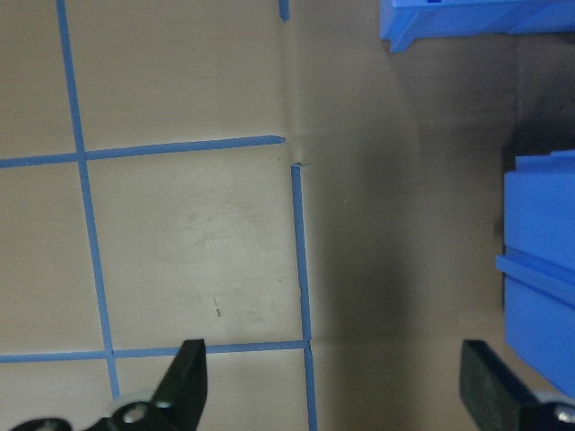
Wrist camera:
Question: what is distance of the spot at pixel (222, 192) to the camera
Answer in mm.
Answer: 466 mm

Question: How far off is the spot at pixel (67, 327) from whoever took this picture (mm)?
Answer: 502 mm

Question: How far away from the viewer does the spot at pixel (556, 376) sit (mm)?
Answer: 338 mm

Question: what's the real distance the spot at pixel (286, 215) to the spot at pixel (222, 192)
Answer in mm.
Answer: 76 mm

